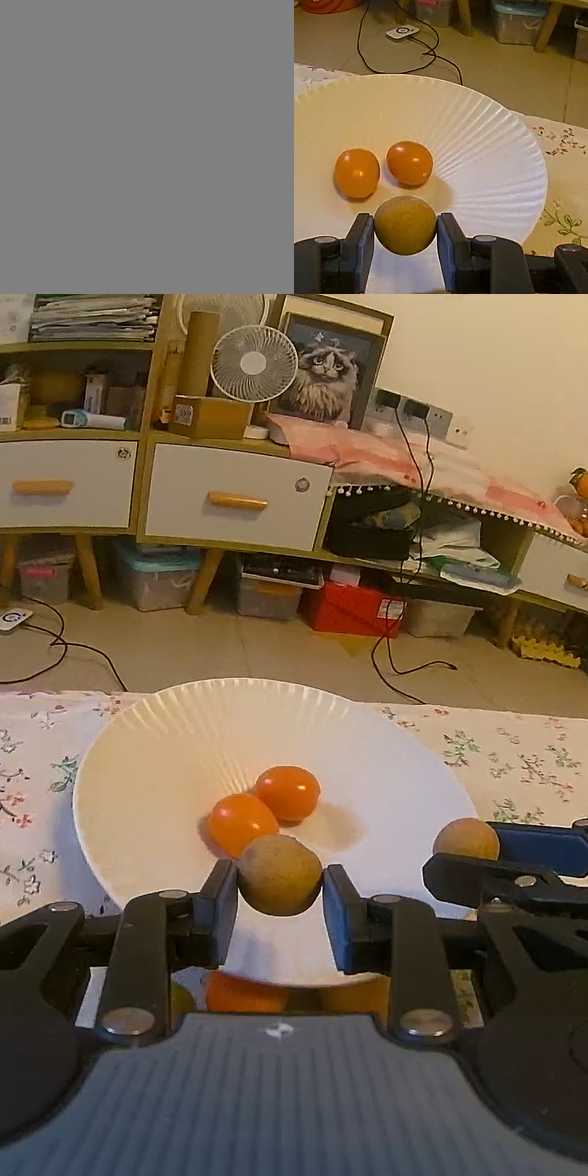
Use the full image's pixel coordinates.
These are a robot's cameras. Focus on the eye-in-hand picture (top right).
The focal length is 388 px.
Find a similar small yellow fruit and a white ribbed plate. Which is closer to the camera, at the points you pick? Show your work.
Similar small yellow fruit: pixel (405, 226), depth: about 14.3 cm
White ribbed plate: pixel (469, 123), depth: about 29.7 cm
Depths: 14.3 < 29.7
Answer: similar small yellow fruit
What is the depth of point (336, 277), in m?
0.098
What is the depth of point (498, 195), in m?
0.243
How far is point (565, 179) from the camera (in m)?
0.279
